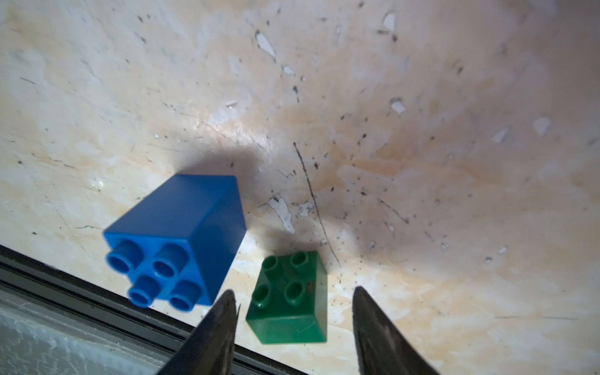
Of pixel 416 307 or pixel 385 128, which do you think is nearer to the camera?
pixel 385 128

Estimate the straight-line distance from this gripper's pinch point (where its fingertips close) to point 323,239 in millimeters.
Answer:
30

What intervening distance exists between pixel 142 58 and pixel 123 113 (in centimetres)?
2.6

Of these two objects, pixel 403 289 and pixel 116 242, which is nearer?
pixel 116 242

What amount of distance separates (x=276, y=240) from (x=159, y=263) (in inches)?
2.14

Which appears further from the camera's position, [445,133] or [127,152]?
[127,152]

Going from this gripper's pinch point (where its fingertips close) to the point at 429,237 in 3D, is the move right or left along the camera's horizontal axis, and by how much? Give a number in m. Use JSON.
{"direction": "right", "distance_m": 0.062}

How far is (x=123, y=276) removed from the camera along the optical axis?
0.149 m

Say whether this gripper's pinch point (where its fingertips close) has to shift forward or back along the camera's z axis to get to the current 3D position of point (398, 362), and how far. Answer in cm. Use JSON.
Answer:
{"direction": "back", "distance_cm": 3.8}

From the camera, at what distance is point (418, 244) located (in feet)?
0.324

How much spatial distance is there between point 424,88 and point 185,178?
0.101 metres

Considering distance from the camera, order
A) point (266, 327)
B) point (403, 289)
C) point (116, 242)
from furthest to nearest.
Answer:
point (403, 289), point (266, 327), point (116, 242)

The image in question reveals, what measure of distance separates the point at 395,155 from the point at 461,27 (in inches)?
1.56

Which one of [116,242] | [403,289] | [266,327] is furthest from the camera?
[403,289]

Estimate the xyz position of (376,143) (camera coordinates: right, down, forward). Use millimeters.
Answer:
(32, -14, 81)

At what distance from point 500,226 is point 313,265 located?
8.1 cm

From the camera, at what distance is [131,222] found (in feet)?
0.234

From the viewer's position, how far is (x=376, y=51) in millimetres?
68

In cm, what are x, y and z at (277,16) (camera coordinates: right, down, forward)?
(-0.5, -4.9, 6.7)

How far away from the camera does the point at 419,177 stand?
0.276 ft

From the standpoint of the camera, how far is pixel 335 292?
0.401 ft

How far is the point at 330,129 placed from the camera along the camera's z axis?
0.081 meters

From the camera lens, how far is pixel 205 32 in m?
0.073

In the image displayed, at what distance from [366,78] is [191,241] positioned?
0.075m

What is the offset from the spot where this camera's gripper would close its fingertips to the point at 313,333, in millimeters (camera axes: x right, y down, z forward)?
(8, 9, -7)

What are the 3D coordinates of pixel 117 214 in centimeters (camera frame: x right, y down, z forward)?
(-10.1, 1.8, 12.1)

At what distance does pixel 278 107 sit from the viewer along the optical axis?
0.263 feet
